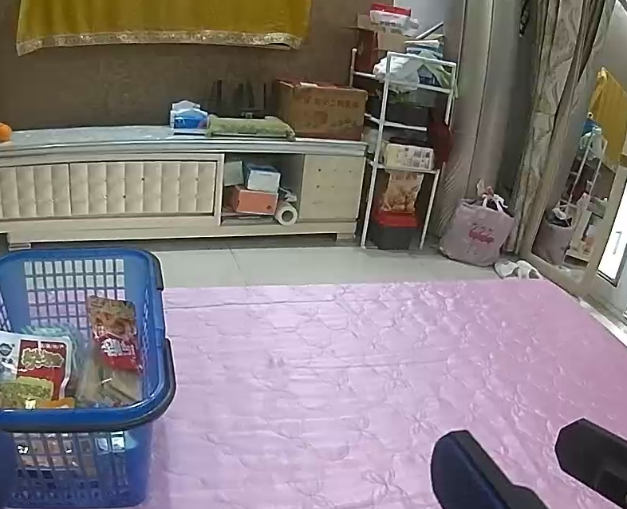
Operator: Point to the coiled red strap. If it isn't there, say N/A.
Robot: N/A
Operator: What is the depth value of the surface at <372, 25> (centimeters)? Spell it out.
Robot: one hundred eighty-eight centimetres
Operator: Give the pixel coordinates of a shelf rack. If it isn't there, say N/A.
Robot: <405, 151>
Operator: What's the camera depth reading for the blue plastic basket at <54, 390> (centimeters)? Spell it out. If it isn't there, say N/A.
Robot: thirty-six centimetres
Operator: Farther one, the surface at <16, 35> or the surface at <17, 276>?
Robot: the surface at <16, 35>
Operator: The surface at <173, 9> and the white TV cabinet at <134, 183>: distance (centimeters)? Spell it out. If it isn't there, say N/A.
Robot: sixty-nine centimetres
